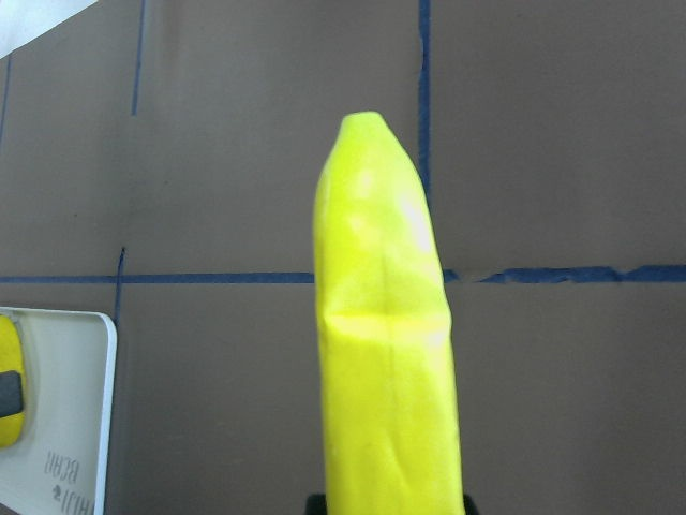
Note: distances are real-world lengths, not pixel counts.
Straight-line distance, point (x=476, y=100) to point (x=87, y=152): 55 cm.
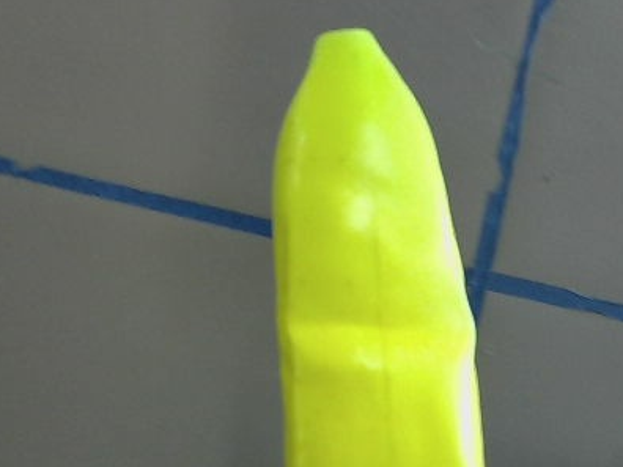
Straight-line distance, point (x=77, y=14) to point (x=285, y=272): 34 cm.
